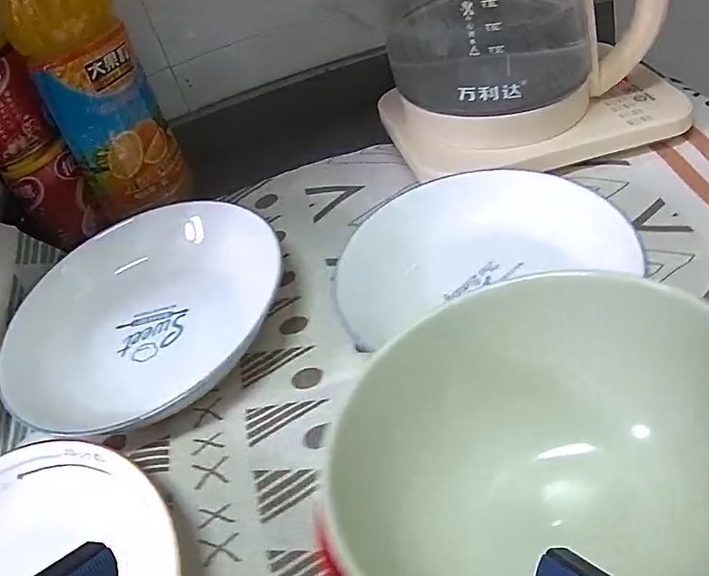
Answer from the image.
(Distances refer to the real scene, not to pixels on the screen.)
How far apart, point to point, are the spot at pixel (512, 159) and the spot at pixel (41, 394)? Looks like 34.6 centimetres.
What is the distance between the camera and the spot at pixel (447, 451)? The spot at pixel (447, 451) sits about 25.5 centimetres away.
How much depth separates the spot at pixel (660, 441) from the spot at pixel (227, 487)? My estimate is 10.0 centimetres.
